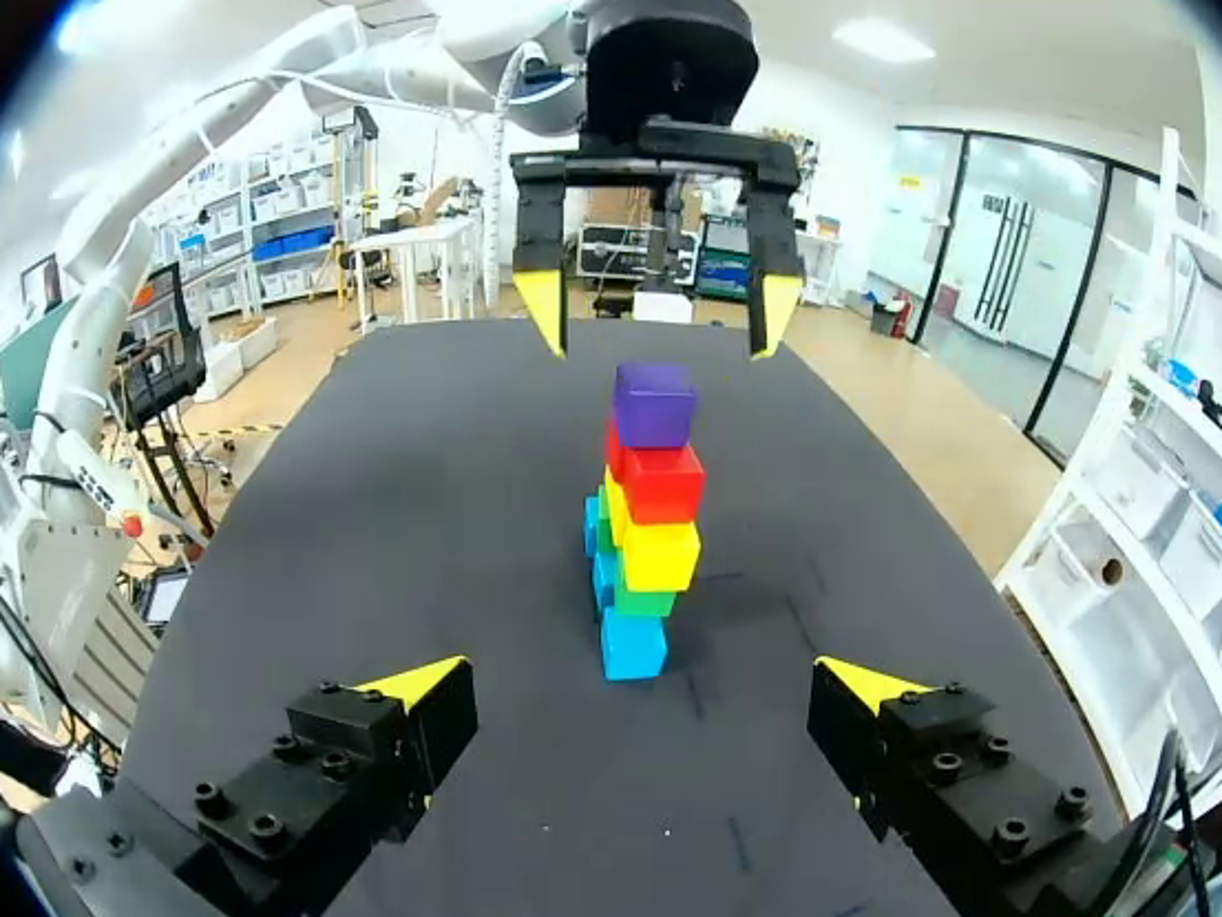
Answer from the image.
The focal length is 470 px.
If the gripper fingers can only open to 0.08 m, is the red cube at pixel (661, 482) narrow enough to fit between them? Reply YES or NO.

YES

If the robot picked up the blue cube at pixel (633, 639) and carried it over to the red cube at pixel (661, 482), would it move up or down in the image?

up

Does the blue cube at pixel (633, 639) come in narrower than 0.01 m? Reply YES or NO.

NO

